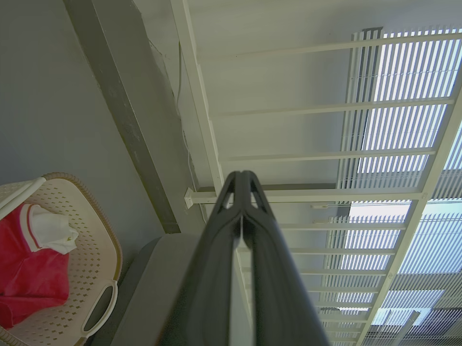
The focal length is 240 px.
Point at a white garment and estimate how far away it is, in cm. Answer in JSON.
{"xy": [48, 232], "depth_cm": 39.3}
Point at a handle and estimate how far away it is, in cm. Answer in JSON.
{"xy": [112, 284], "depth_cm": 47.9}
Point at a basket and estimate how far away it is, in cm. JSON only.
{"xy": [54, 327], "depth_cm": 39.6}
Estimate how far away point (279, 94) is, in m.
0.94
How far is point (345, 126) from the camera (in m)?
0.87
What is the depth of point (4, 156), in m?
0.41
